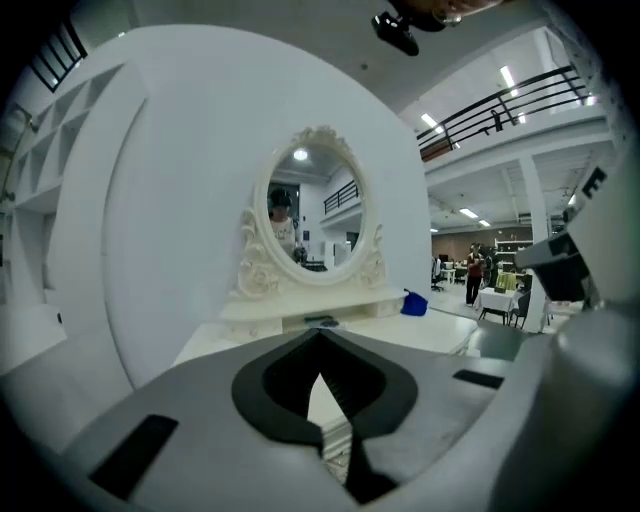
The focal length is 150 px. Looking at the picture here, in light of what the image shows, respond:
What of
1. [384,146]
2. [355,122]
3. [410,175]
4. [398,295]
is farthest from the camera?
[410,175]

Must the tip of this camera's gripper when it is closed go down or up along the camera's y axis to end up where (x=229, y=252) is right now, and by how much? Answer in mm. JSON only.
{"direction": "up", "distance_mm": 68}

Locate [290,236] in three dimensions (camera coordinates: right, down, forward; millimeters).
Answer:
(-109, -79, 585)

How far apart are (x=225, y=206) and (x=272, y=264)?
0.911 ft

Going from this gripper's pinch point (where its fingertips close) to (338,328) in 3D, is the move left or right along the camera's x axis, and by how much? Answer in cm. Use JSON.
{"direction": "right", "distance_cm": 6.3}

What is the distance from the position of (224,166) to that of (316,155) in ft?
1.29

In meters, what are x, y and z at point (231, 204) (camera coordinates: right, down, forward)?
(-0.318, -0.191, 0.495)

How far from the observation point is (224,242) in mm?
492

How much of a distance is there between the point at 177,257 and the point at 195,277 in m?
0.10

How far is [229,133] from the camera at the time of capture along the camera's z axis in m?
0.47

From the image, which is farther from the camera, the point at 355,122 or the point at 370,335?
the point at 355,122

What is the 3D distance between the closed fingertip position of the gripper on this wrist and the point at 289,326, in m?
0.46

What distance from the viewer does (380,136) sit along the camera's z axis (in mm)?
760

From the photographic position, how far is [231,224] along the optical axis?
0.50 metres

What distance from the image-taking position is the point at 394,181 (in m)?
0.79

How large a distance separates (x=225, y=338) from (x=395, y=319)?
0.63 m

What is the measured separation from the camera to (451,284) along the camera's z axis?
14.052ft

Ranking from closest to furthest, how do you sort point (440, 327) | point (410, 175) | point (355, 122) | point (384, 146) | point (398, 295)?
point (440, 327) → point (398, 295) → point (355, 122) → point (384, 146) → point (410, 175)

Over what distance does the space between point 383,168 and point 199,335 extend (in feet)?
3.72

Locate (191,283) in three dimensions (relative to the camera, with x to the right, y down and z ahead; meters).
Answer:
(-0.457, 0.098, 0.448)

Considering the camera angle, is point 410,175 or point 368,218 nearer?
point 368,218

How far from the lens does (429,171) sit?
237.9cm

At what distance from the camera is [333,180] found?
0.67m

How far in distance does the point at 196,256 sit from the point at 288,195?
0.42m

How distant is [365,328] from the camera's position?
1.651 ft

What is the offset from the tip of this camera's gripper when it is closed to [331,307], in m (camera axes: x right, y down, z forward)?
(0.036, 0.119, 0.384)

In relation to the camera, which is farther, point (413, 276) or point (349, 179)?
point (413, 276)
